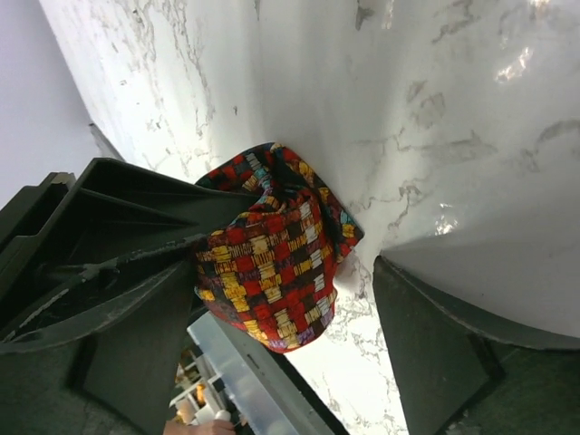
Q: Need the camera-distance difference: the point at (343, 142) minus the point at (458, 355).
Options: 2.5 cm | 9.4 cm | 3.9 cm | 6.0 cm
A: 6.0 cm
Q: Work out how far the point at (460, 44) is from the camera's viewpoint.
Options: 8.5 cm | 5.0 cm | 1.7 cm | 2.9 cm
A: 8.5 cm
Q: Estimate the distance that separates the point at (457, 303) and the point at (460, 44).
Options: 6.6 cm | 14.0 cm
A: 6.6 cm
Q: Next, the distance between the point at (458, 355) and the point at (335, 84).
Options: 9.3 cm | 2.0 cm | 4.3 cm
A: 9.3 cm
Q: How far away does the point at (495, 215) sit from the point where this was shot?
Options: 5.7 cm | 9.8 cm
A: 9.8 cm
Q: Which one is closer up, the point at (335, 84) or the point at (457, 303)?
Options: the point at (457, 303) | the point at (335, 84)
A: the point at (457, 303)
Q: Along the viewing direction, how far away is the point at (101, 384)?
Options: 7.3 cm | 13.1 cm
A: 7.3 cm
